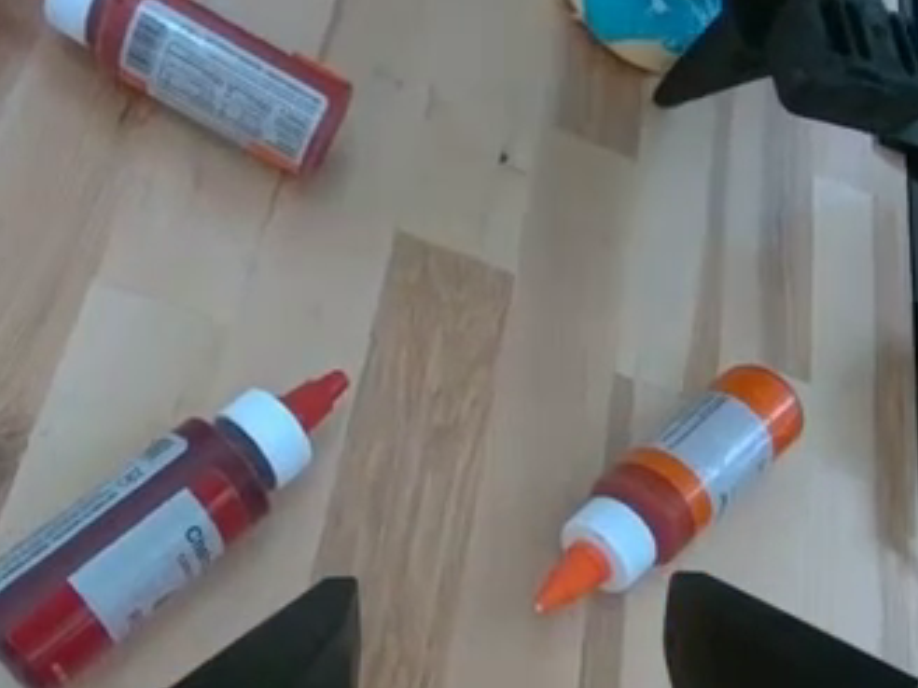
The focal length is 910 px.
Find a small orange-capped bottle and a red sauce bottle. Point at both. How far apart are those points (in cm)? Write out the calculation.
Small orange-capped bottle: at (670, 485), depth: about 28.5 cm
Red sauce bottle: at (116, 555), depth: about 22.1 cm
Gap across the image: about 15.2 cm
Depth gap = 28.5 - 22.1 = 6.4 cm
Total distance = sqrt(gap across the image^2 + depth gap^2) = sqrt(15.2^2 + 6.4^2) = 16.5 cm
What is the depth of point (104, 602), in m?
0.22
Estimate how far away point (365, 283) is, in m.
0.31
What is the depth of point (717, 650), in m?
0.09
